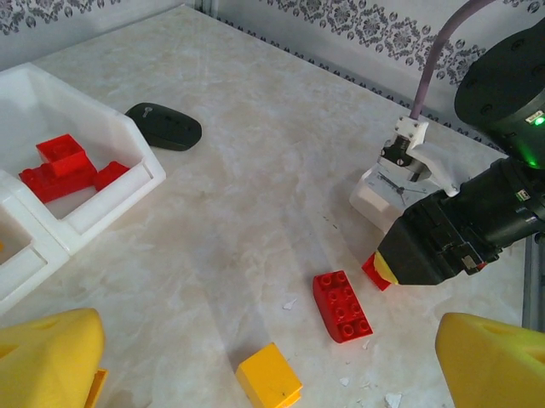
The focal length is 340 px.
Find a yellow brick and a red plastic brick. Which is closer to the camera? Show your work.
Yellow brick: at (271, 386), depth ≈ 23.9 cm
Red plastic brick: at (341, 312), depth ≈ 29.5 cm
Comparison: 23.9 < 29.5
Closer: yellow brick
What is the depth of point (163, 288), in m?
0.303
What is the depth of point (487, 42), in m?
0.521
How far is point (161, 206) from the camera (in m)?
0.358
